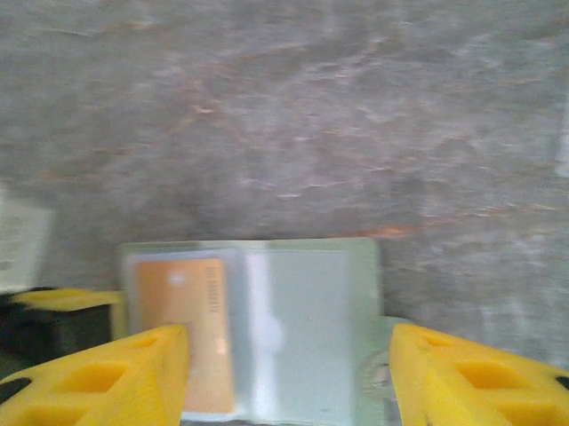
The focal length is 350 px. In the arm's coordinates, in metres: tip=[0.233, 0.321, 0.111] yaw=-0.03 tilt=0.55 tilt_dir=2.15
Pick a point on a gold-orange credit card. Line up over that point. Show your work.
Gold-orange credit card: pixel (180, 292)
Where the gripper would land: (348, 275)
Gap right in the picture ~ -0.090 m
Gap up in the picture ~ -0.013 m
Picture right, in the arm's axes = (cos(yaw), sin(yaw)) = (cos(-0.03), sin(-0.03)) = (1.000, -0.030)
Picture up, in the arm's axes = (-sin(yaw), cos(yaw)) = (0.030, 1.000)
Move = gap right * picture right + gap up * picture up = -0.090 * (1.000, -0.030) + (-0.013) * (0.030, 1.000) = (-0.090, -0.010) m
Target = tip + move = (0.233, 0.321) + (-0.090, -0.010) = (0.143, 0.311) m
Length of the move = sqrt((-0.090)**2 + (-0.010)**2) = 0.091 m
Lined up already (within 0.02 m)? 0.091 >= 0.02, so no
